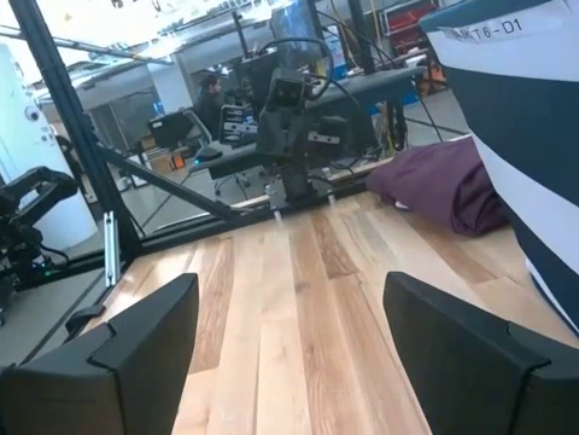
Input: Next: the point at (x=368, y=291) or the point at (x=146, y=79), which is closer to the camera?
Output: The point at (x=368, y=291)
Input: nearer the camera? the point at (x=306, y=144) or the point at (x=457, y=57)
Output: The point at (x=457, y=57)
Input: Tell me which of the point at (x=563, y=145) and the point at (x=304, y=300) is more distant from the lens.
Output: The point at (x=304, y=300)
